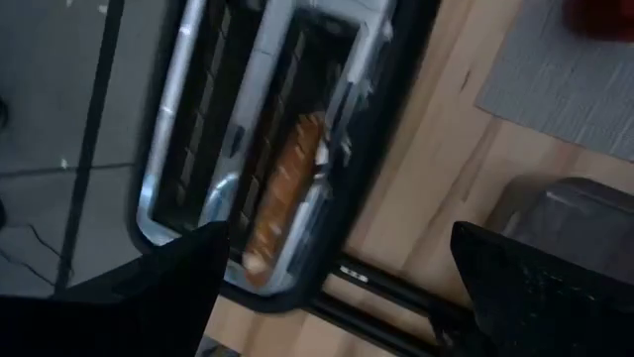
From the viewpoint of this photo, the point at x=184, y=187 is eighteen centimetres away.
The segment joining the point at x=87, y=37 and the point at x=22, y=243 has a length of one hundred one centimetres.
The point at x=22, y=243 lies at roughly one hundred forty-eight centimetres from the camera.
The distance from the camera to the point at x=551, y=50 is twenty-seven centimetres.
The estimated depth of the point at x=564, y=65 from the camera is twenty-seven centimetres.
